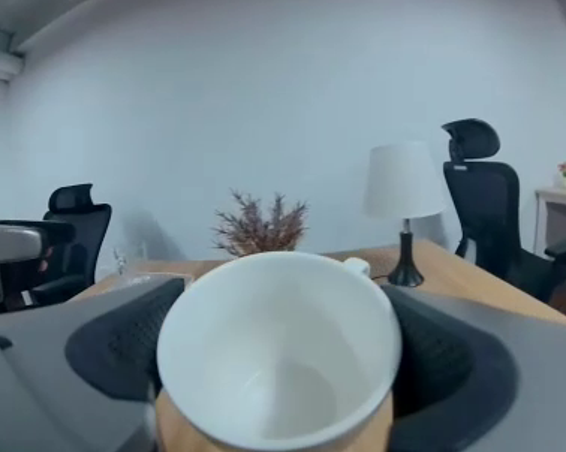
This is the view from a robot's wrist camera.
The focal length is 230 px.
camera to pixel (123, 12) distance pls
Don't use digits. -> ninety-seven centimetres
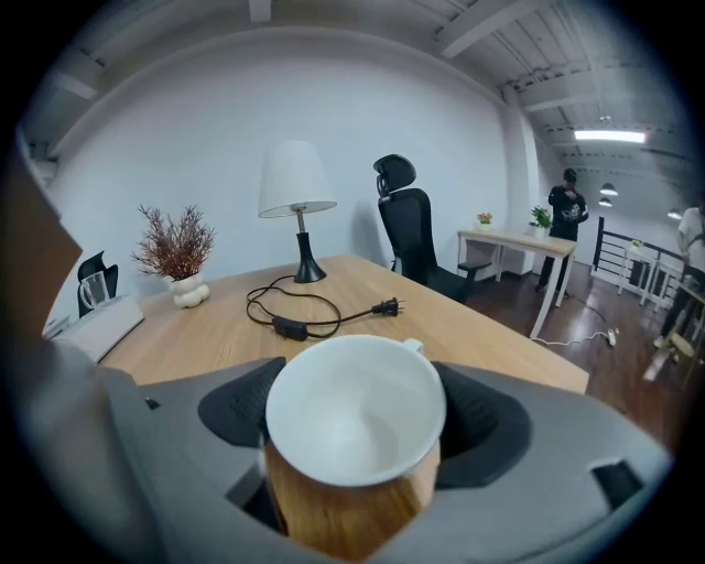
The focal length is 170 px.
camera to pixel (328, 251) distance pls
Don't use digits. -> one hundred seventeen centimetres
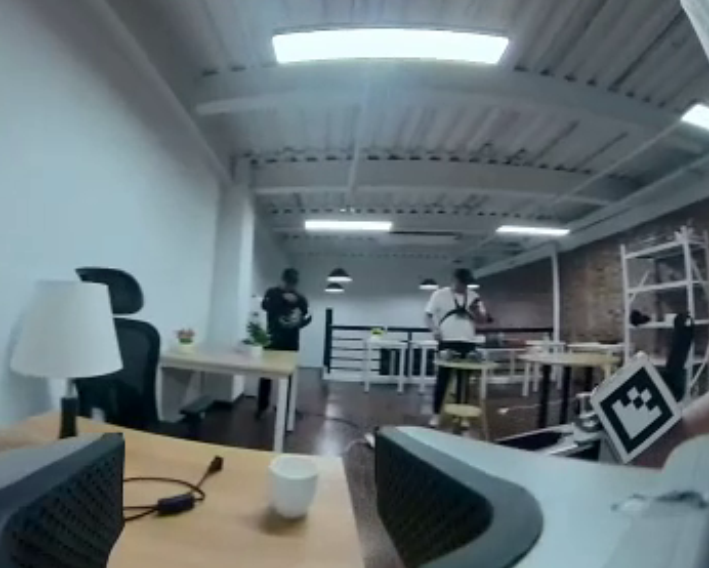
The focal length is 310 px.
camera to pixel (361, 521) distance pls
Don't use digits. -> one hundred forty-five centimetres
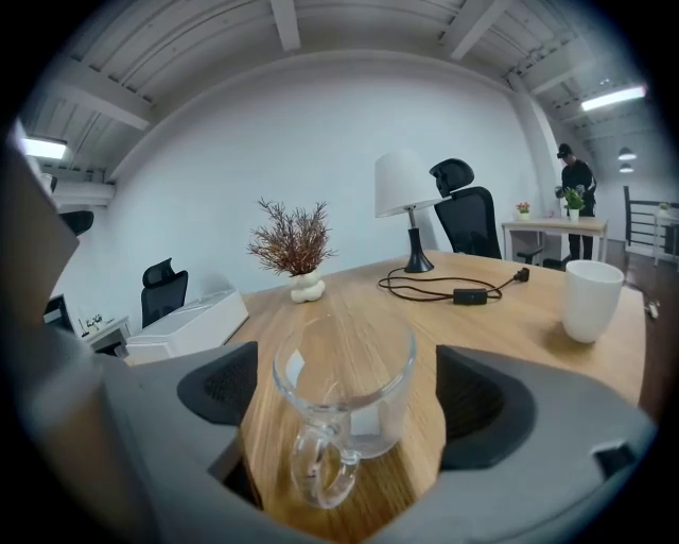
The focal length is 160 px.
camera to pixel (230, 286) distance pls
Don't use digits. -> one hundred nineteen centimetres
